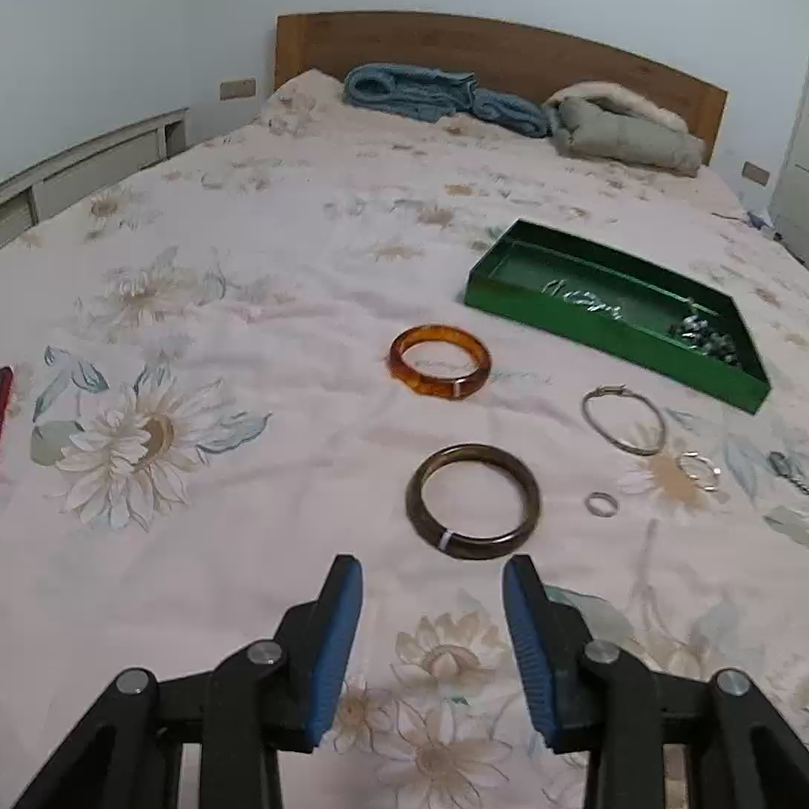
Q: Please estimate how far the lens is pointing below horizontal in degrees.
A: 42
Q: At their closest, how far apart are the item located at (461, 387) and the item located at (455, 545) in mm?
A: 52
